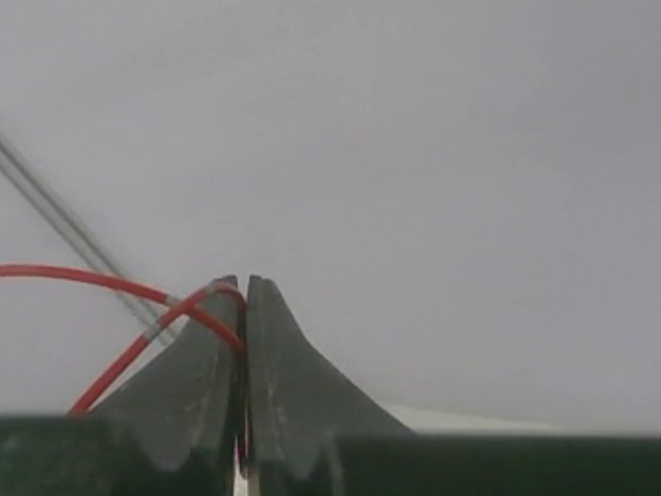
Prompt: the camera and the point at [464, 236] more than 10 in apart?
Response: yes

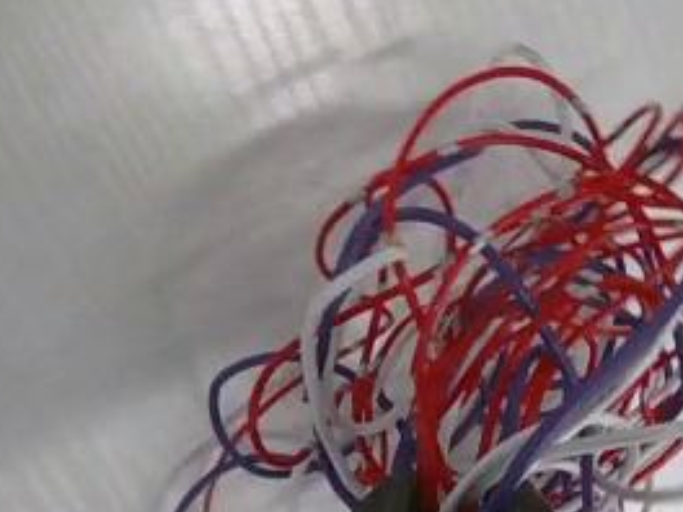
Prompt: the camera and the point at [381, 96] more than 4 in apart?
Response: yes

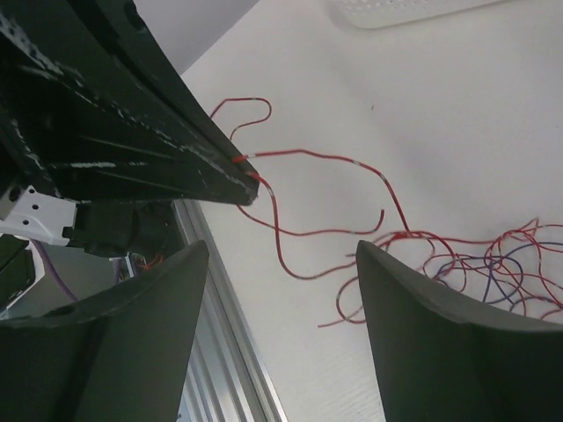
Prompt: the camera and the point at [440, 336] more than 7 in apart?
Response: no

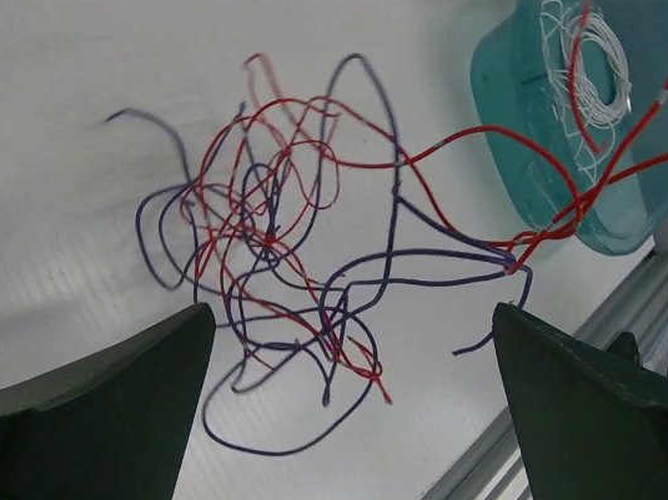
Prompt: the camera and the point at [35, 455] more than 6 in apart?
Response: no

